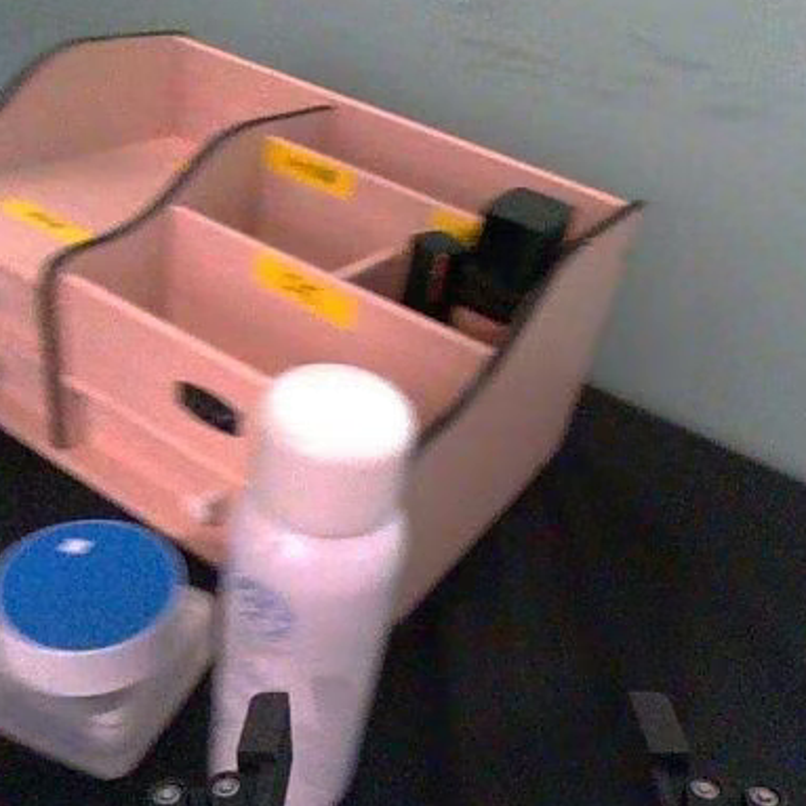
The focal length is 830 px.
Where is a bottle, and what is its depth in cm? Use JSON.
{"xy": [310, 581], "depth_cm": 18.8}
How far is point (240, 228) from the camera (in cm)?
39.3
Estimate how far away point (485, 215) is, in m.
0.295
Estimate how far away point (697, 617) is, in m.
0.360
